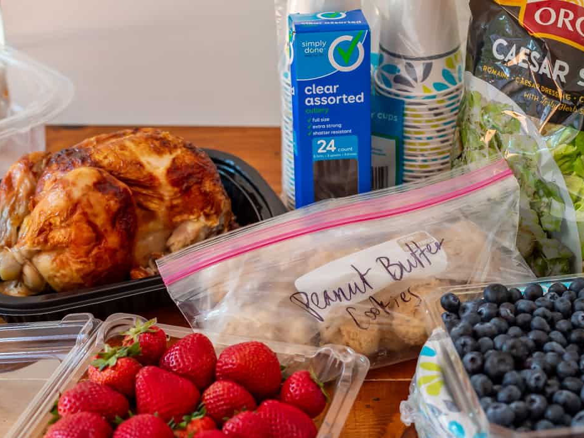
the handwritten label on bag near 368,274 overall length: 11 cm
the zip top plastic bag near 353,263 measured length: 24 cm
